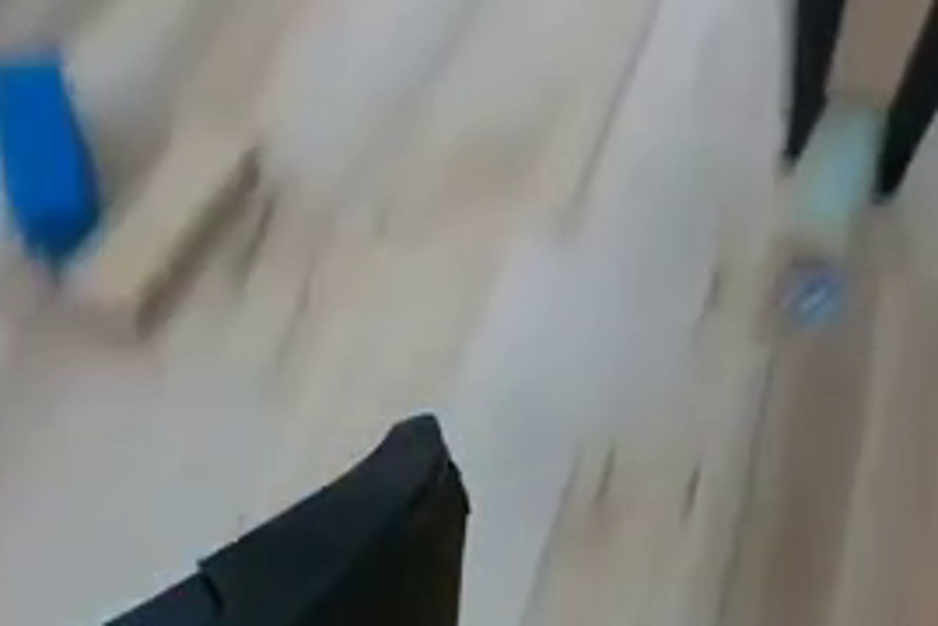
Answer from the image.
Operator: Can I get the width of the blue block located at (50, 187) in cm?
Robot: 2.5 centimetres
Operator: Tell me the distance from the viewpoint to the blue block located at (50, 187). Measure in cm.
Robot: 34.4 centimetres
